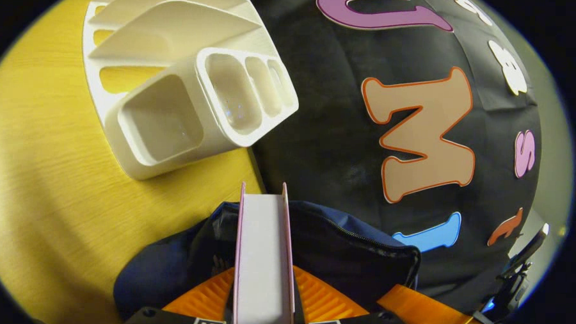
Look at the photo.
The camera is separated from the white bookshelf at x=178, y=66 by 4.9 inches.
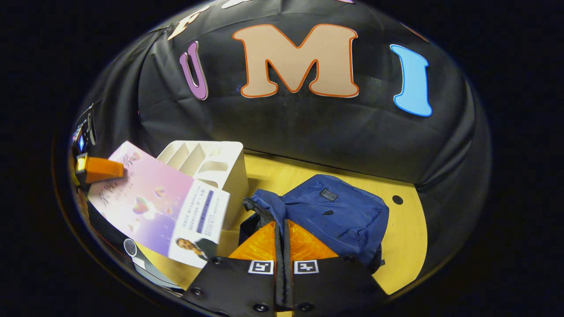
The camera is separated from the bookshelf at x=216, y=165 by 14.6 inches.
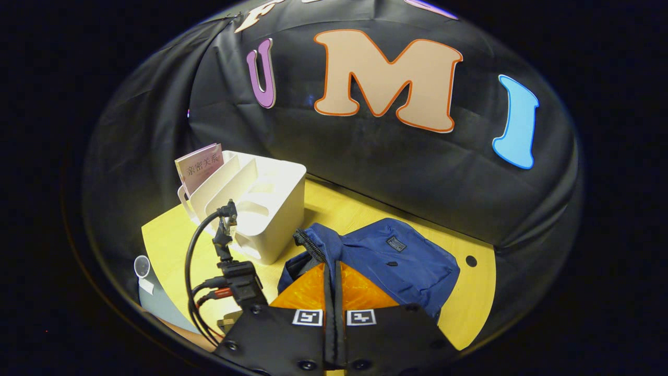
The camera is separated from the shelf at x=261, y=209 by 13.2 inches.
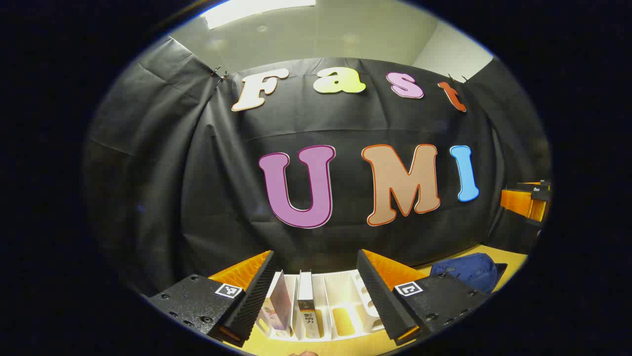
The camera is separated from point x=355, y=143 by 20.5 inches.
